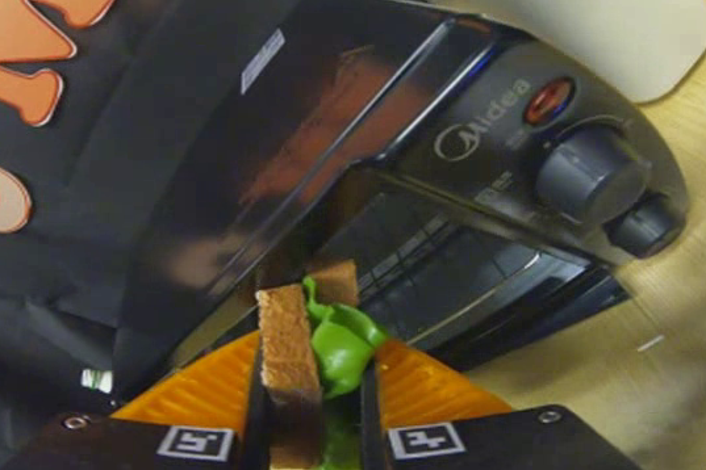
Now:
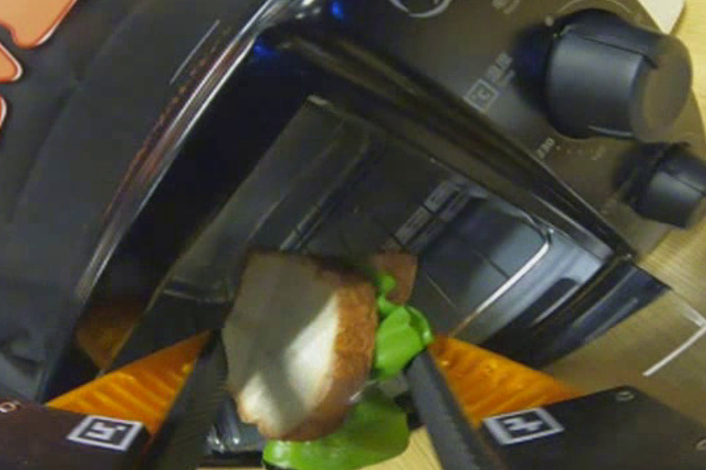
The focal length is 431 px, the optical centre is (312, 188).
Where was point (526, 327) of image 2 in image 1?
[522, 309]
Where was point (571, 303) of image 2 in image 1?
[557, 295]
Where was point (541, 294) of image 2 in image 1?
[534, 287]
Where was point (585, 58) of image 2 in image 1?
[562, 174]
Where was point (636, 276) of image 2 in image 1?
[610, 281]
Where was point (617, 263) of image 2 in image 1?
[596, 270]
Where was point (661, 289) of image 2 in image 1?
[630, 294]
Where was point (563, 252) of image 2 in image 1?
[552, 260]
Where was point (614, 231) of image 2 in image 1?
[589, 252]
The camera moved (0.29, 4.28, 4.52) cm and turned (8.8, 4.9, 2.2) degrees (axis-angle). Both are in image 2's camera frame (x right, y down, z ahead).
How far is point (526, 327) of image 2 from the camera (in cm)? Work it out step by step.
Match in image 1: (522, 309)
Lens distortion: too large to triangulate
Depth by eye ≈ 17.6 cm
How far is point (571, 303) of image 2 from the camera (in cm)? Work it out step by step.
Match in image 1: (557, 295)
Lens distortion: too large to triangulate
Depth by eye ≈ 16.4 cm
